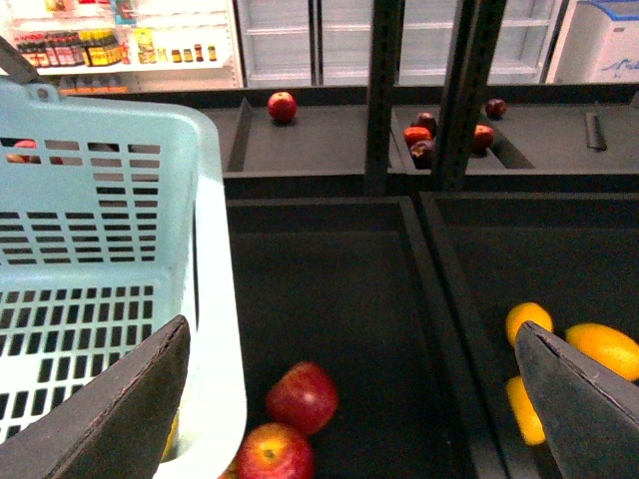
Where in the image do you see any basket wall, and how far from the camera (in m)? -> (204, 259), 0.232 m
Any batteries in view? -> no
Locate a divider and estimate the distance from the camera (m). -> (449, 299), 0.607 m
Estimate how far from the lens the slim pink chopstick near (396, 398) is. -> can't see any slim pink chopstick
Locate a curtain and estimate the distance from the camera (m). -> no curtain in this image
